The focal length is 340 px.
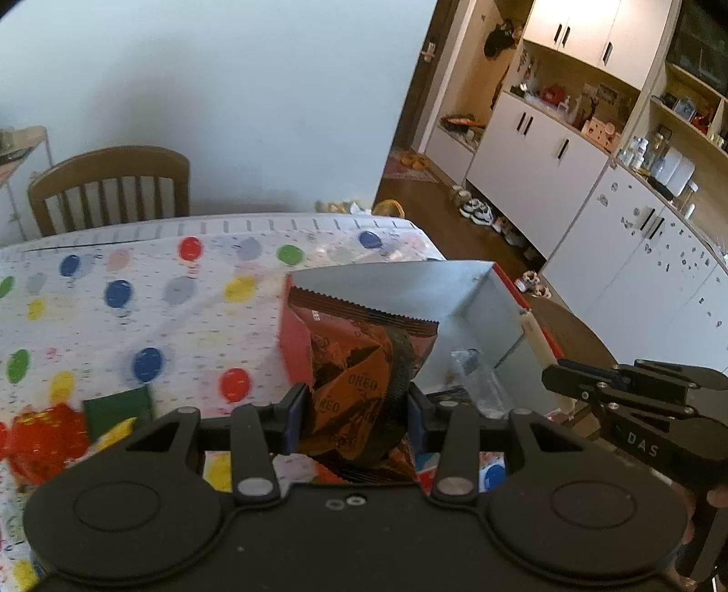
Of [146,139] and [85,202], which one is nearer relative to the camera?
[85,202]

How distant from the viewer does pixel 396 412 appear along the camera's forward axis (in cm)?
12.6

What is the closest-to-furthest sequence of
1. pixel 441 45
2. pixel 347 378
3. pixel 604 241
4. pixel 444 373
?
pixel 347 378 < pixel 444 373 < pixel 604 241 < pixel 441 45

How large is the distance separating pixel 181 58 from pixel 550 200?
1.968 meters

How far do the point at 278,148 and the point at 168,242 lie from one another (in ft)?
2.488

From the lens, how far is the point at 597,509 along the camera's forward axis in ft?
0.143

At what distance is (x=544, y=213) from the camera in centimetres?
178.0

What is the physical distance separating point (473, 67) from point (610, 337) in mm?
2335

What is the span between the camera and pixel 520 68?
1701 mm

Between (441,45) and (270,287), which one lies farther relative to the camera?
(441,45)

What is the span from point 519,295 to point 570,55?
2.011 m

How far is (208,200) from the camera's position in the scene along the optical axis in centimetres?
109.6

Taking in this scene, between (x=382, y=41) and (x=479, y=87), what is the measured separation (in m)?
2.027

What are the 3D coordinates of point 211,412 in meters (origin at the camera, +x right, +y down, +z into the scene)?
(-0.145, 0.101, 0.307)

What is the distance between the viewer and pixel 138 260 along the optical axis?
1.344ft

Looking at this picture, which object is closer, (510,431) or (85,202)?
(510,431)

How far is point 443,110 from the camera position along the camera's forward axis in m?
2.487

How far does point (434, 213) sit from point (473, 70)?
1.417 metres

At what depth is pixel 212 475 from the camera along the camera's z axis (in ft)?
0.868

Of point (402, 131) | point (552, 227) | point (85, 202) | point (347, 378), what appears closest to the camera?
point (347, 378)

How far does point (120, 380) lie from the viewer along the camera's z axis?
0.297m

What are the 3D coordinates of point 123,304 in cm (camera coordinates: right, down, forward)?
(-30.0, -0.8, 35.9)

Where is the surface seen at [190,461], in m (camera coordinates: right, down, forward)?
(-0.041, 0.037, 0.070)
